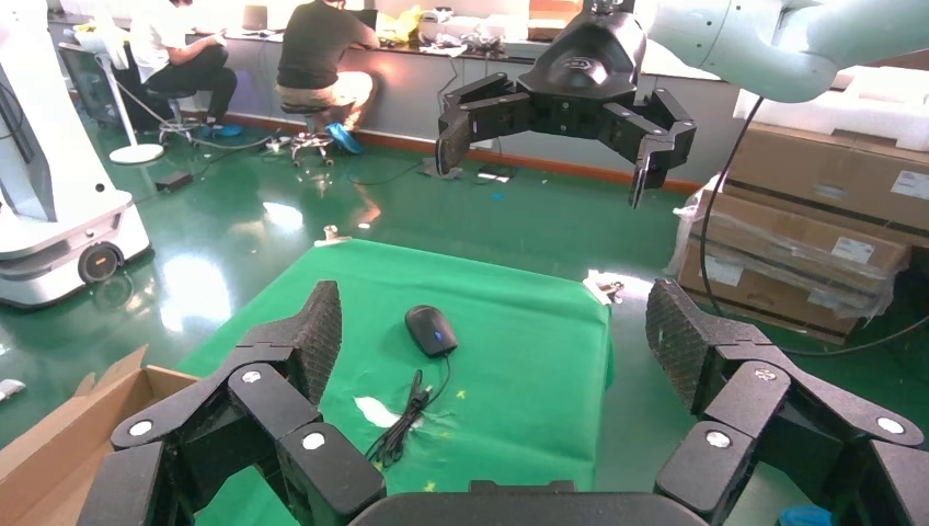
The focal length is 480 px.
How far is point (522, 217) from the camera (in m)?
2.560
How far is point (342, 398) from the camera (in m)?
0.646
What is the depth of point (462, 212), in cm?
259.0
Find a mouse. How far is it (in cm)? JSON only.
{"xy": [432, 331], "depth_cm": 74.3}
